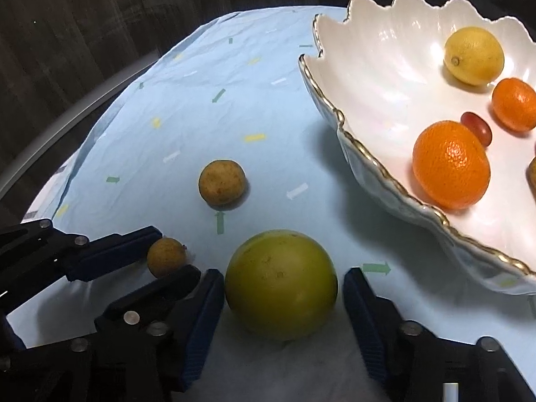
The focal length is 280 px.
1. which one closer to camera, the large green round fruit at (280, 276) or the white scalloped bowl at (378, 81)?
A. the white scalloped bowl B. the large green round fruit
B
2. How much jaw opening does the large green round fruit at (280, 276) require?
A. 44 millimeters B. 87 millimeters
A
3. How far into the scene is the lemon at (474, 54), counting from the camera?
A. 160 millimeters B. 237 millimeters
A
